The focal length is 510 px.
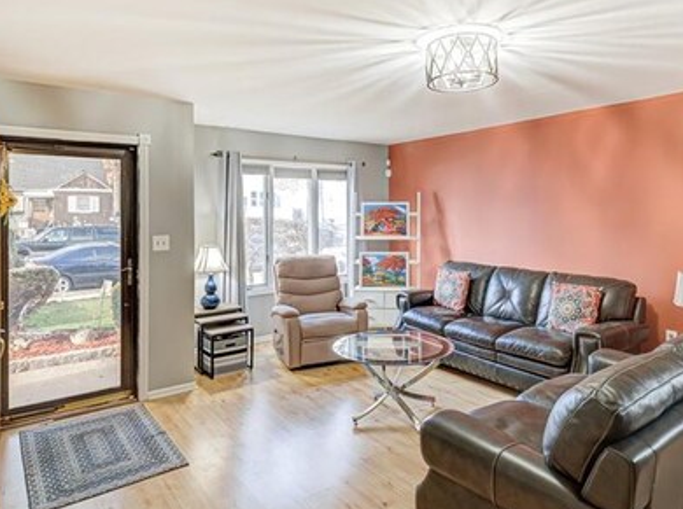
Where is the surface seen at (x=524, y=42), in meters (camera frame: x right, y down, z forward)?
(1.03, -1.19, 2.73)

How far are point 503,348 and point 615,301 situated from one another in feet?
3.36

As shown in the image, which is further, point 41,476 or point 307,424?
point 307,424

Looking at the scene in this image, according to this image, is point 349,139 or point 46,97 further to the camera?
point 349,139

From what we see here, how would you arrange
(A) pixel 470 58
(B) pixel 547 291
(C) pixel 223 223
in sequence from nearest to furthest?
1. (A) pixel 470 58
2. (B) pixel 547 291
3. (C) pixel 223 223

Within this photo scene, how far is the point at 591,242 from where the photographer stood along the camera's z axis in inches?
180

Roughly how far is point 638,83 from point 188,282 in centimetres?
393

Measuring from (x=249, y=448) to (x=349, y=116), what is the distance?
310 cm

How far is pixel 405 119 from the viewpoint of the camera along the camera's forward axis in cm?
506

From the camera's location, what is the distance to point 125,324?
14.2ft

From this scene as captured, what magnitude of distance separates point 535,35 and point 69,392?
167 inches

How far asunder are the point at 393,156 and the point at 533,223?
246cm

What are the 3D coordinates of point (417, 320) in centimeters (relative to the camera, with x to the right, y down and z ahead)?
(80, 67, 520)

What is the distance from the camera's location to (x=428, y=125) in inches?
211

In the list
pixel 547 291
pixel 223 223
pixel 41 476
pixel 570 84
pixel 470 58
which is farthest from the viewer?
pixel 223 223

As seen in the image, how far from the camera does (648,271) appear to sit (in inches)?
163

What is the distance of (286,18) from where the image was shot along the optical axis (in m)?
2.47

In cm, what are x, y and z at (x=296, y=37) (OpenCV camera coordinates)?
(-24, -119, 274)

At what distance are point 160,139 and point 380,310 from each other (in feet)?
10.8

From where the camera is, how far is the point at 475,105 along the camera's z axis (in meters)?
4.42

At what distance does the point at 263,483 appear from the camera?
294 cm

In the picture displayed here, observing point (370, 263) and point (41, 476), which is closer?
point (41, 476)

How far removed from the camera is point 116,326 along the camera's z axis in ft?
14.3
